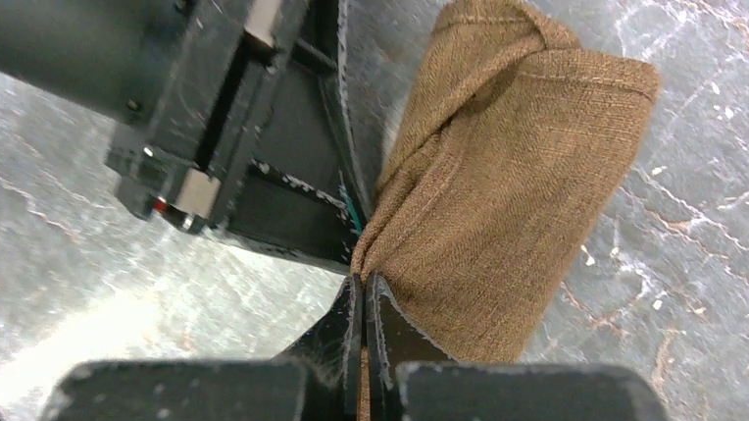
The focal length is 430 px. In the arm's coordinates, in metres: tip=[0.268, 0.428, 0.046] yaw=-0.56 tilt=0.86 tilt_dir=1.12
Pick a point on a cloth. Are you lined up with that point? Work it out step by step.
Cloth: pixel (526, 115)
Going straight down, the gripper lands at: (377, 272)
Error right in the picture ≈ 0.057 m
Error up in the picture ≈ 0.060 m
Picture right, in the arm's axes = (cos(yaw), sin(yaw)) = (cos(-0.56), sin(-0.56)) = (0.847, -0.531)
Picture up, in the arm's axes = (-sin(yaw), cos(yaw)) = (0.531, 0.847)
Move = error right × picture right + error up × picture up = 0.057 × (0.847, -0.531) + 0.060 × (0.531, 0.847) = (0.080, 0.021) m
Goal = tip + move = (0.268, 0.428) + (0.080, 0.021) = (0.348, 0.449) m
Length of the move = √(0.080² + 0.021²) = 0.083 m
Lined up (within 0.02 m)? 0.083 ≥ 0.02, so no
